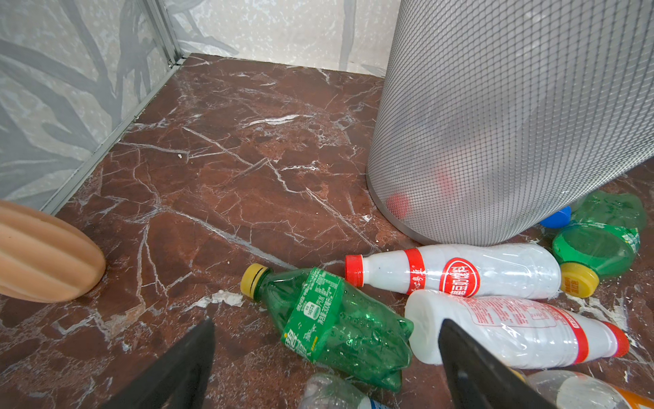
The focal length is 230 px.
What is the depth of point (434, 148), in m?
0.220
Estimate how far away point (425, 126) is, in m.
0.216
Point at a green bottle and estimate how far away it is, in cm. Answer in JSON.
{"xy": [336, 319], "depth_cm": 19.8}
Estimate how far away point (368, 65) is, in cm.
52.7
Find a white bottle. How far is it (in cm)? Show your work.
Position in the image: (460, 271)
Edges: (345, 263), (560, 272)
Size in pixels = sqrt((560 - 345)^2 + (272 - 263)^2) = 215 px
Actual size: about 20.3 cm
Distance = focal length * actual size / size in pixels = 230 * 20.3 / 215 = 21.7 cm
